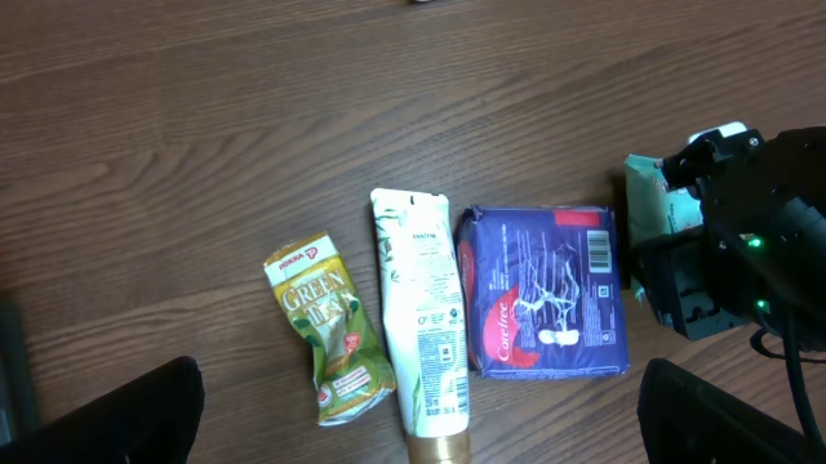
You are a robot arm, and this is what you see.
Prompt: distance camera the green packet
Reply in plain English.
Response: The camera is 280 millimeters from the green packet.

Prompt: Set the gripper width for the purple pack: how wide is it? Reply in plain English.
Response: Roughly 119 millimeters.

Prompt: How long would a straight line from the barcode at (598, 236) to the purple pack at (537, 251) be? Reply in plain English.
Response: 51 millimeters or so.

